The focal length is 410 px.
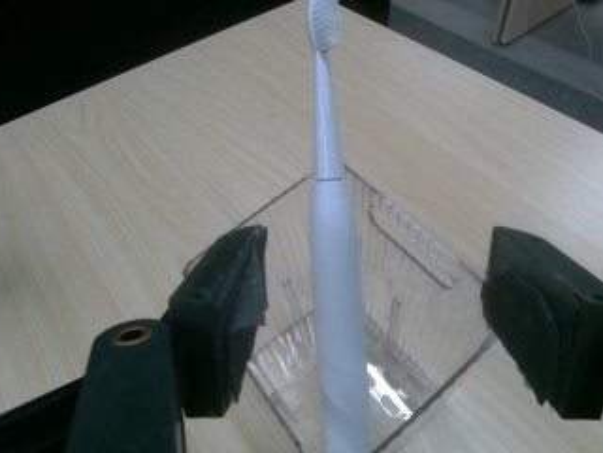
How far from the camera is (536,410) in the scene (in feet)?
0.736

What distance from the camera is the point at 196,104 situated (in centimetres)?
43.7

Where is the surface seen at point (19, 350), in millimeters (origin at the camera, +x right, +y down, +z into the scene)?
(-188, 83, 292)

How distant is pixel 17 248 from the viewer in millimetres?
347

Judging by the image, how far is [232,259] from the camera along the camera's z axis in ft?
0.271

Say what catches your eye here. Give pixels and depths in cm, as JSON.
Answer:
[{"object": "toothbrush", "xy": [332, 312], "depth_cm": 18.8}]

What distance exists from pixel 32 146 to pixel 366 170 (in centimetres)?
33.0

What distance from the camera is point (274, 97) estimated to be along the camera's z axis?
43.0 cm

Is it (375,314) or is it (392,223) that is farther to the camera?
(375,314)

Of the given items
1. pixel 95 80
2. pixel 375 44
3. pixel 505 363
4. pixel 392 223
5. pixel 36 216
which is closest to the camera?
pixel 392 223

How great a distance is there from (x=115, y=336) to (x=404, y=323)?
0.623ft

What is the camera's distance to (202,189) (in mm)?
362

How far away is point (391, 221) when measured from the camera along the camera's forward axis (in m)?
0.185

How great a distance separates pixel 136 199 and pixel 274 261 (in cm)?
19.4

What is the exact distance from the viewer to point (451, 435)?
224mm

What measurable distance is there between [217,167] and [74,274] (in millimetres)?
142

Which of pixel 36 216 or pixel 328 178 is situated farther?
pixel 36 216

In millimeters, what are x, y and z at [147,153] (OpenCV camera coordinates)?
(-143, -68, 399)
